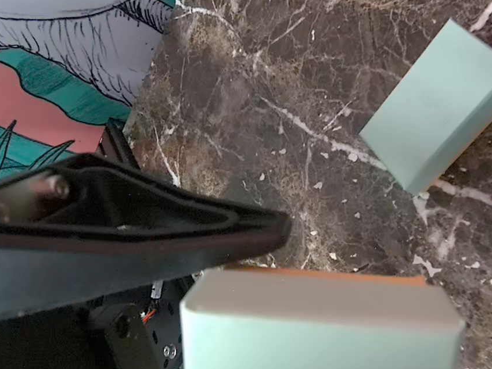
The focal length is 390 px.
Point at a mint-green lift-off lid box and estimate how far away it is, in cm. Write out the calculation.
Position in the image: (461, 82)
Endpoints: (401, 80), (474, 138)
Apparent size = √((474 - 401)² + (138 - 80)²) = 93 px
True size ≈ 5.4 cm
Distance from the camera = focal length · true size / apparent size = 390 · 5.4 / 93 = 22.6 cm
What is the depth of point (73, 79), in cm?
57.8
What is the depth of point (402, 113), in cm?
23.5
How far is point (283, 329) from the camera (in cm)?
7.2
